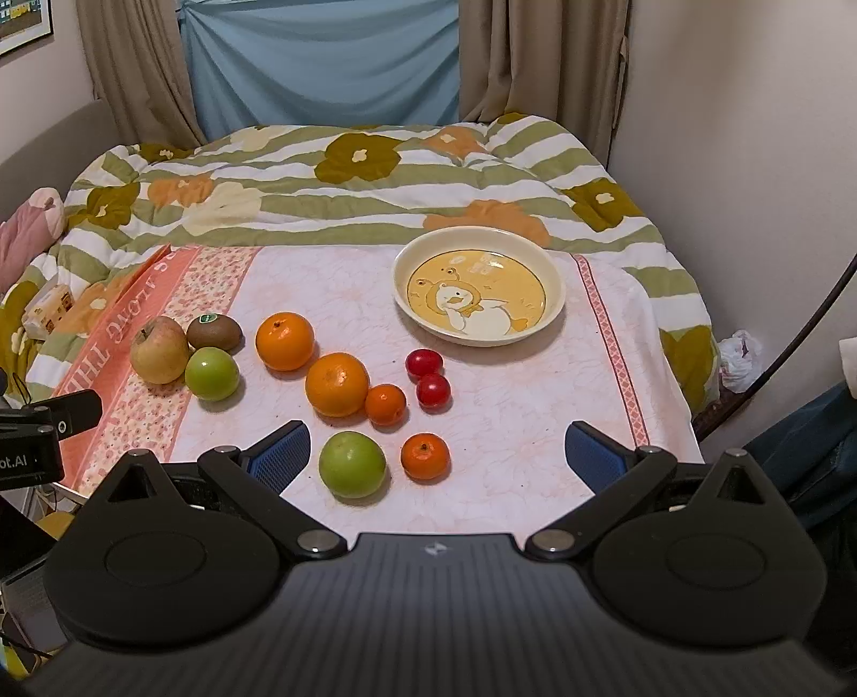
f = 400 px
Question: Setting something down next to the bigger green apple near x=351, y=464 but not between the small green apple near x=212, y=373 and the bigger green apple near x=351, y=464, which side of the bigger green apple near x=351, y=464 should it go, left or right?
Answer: right

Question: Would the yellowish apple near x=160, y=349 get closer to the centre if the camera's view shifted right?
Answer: no

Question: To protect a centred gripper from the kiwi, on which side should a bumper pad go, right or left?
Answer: left

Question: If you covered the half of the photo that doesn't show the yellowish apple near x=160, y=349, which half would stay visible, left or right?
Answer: left

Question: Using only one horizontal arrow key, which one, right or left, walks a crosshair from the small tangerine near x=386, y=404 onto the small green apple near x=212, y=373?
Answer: left

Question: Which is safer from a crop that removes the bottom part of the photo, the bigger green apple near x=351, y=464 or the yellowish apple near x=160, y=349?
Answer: the yellowish apple

